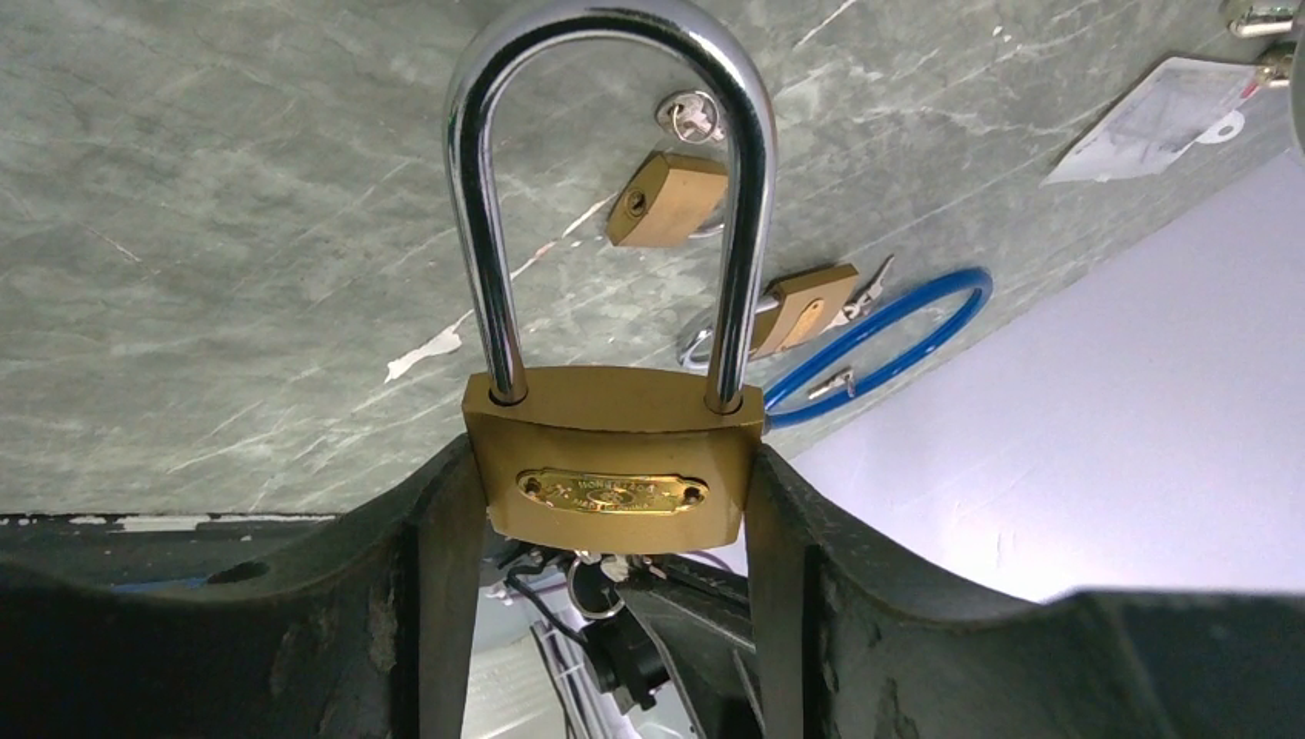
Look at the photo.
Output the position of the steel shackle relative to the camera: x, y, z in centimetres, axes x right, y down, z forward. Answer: (0.6, -3.8, 7.7)
